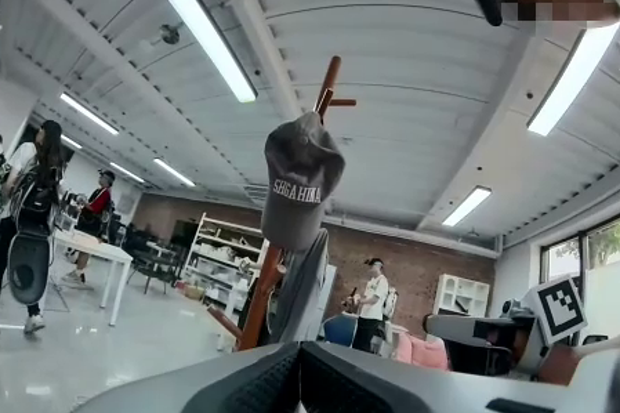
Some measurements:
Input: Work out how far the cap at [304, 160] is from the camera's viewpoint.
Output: Maybe 35.4 centimetres.
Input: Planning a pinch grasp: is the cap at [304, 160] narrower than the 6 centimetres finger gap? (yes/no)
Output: no
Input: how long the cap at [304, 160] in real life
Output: It's about 26.6 centimetres long.
